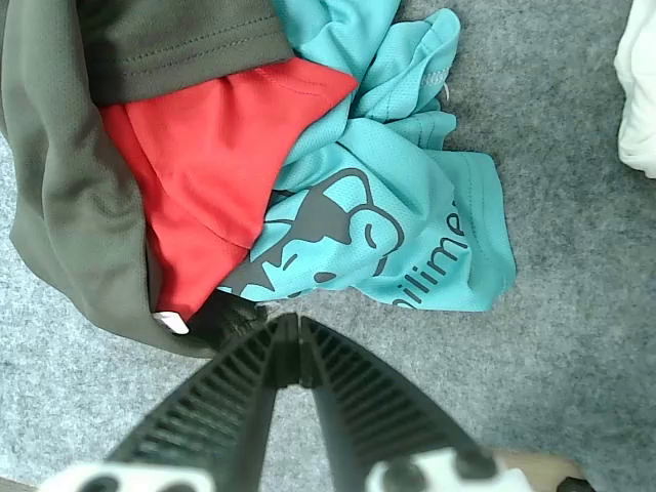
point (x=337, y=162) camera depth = 0.201 metres
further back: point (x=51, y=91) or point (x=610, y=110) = point (x=610, y=110)
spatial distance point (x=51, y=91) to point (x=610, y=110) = 0.245 metres
